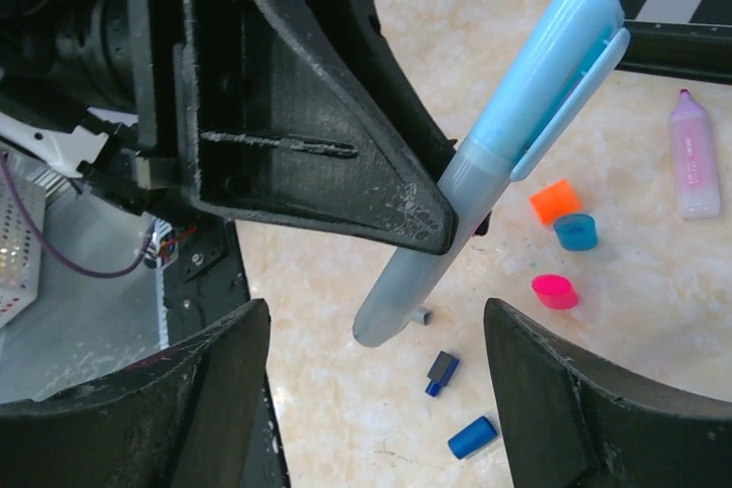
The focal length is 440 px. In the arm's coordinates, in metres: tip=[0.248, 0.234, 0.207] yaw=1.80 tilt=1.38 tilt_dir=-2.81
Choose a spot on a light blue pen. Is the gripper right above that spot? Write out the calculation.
Light blue pen: pixel (570, 55)
Spot straight below the gripper: (378, 307)
Offset right in the picture ≈ 0.074 m
Offset up in the picture ≈ 0.029 m
Picture right, in the arm's axes = (cos(yaw), sin(yaw)) = (cos(1.80), sin(1.80)) = (-0.227, 0.974)
Picture up, in the arm's axes = (-sin(yaw), cos(yaw)) = (-0.974, -0.227)
Move = offset right * picture right + offset up * picture up = 0.074 * (-0.227, 0.974) + 0.029 * (-0.974, -0.227) = (-0.045, 0.065) m
New position = tip + move = (0.248, 0.234) + (-0.045, 0.065) = (0.203, 0.299) m
Length of the move = sqrt((-0.045)^2 + 0.065^2) = 0.079 m
Lined up (within 0.02 m)? 0.079 >= 0.02, so no
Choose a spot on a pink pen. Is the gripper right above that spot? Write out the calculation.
Pink pen: pixel (692, 147)
Spot straight below the gripper: (378, 307)
Offset right in the picture ≈ 0.148 m
Offset up in the picture ≈ 0.146 m
Picture right, in the arm's axes = (cos(yaw), sin(yaw)) = (cos(1.80), sin(1.80)) = (-0.227, 0.974)
Picture up, in the arm's axes = (-sin(yaw), cos(yaw)) = (-0.974, -0.227)
Move = offset right * picture right + offset up * picture up = 0.148 * (-0.227, 0.974) + 0.146 * (-0.974, -0.227) = (-0.176, 0.111) m
New position = tip + move = (0.248, 0.234) + (-0.176, 0.111) = (0.072, 0.345) m
Length of the move = sqrt((-0.176)^2 + 0.111^2) = 0.208 m
Lined up (within 0.02 m)? 0.208 >= 0.02, so no
